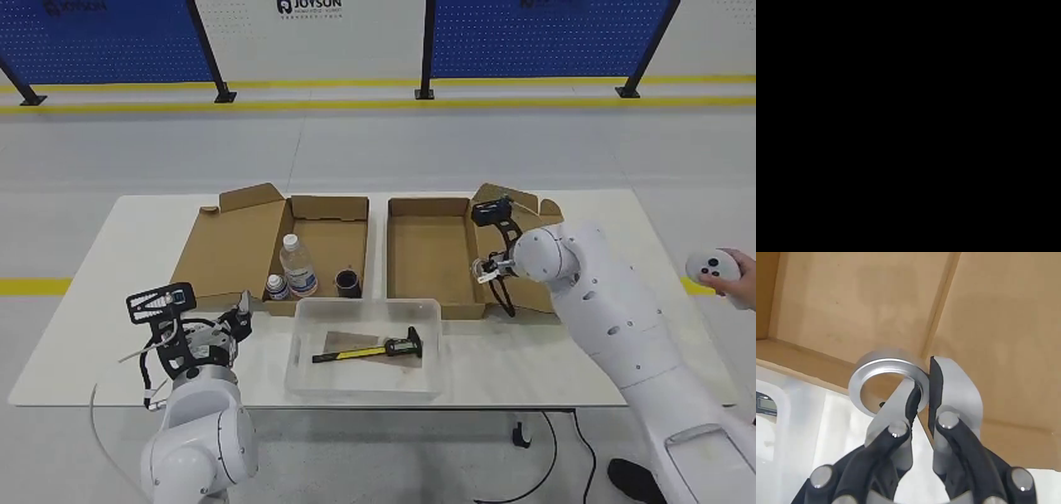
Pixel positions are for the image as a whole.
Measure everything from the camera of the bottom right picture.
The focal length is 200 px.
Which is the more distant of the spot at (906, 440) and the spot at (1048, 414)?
The spot at (1048, 414).

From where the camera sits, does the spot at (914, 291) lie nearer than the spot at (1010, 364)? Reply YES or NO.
NO.

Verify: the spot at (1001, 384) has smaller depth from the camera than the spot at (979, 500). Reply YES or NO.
NO.

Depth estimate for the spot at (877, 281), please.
Approx. 234 millimetres.

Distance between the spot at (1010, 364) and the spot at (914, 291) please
Approx. 136 millimetres.

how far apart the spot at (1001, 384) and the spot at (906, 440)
Approx. 159 millimetres.

